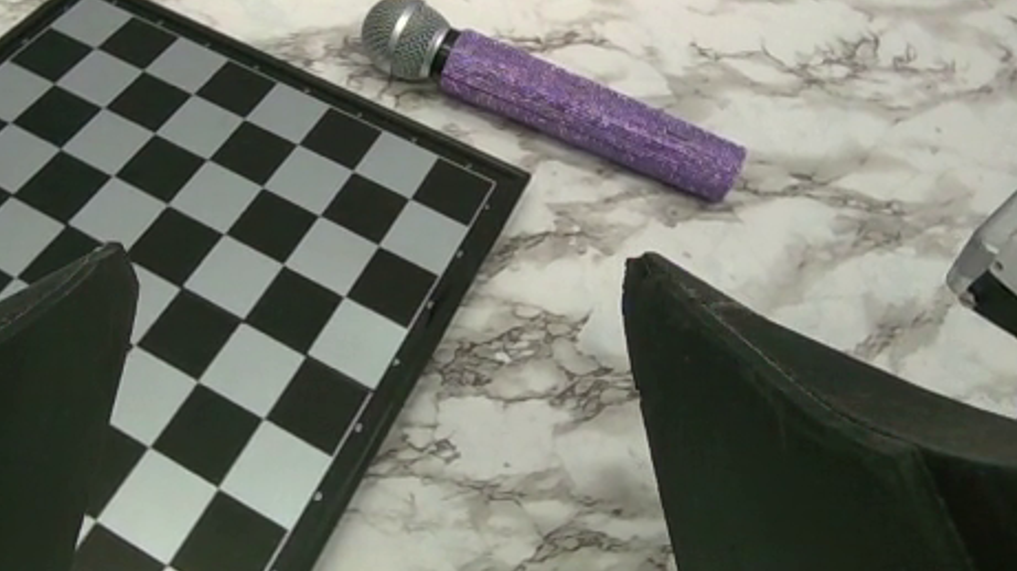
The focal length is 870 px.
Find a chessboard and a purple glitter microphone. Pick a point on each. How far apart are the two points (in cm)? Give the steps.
Chessboard: at (305, 232), depth ≈ 45.2 cm
Purple glitter microphone: at (413, 45), depth ≈ 52.2 cm
Gap across the image ≈ 12.2 cm
Depth gap = 52.2 - 45.2 = 7.0 cm
Total distance = √(gap across the image² + depth gap²) = √(12.2² + 7.0²) = 14.1 cm
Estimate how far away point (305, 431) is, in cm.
38.6
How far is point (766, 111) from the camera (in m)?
0.572
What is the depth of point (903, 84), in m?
0.604
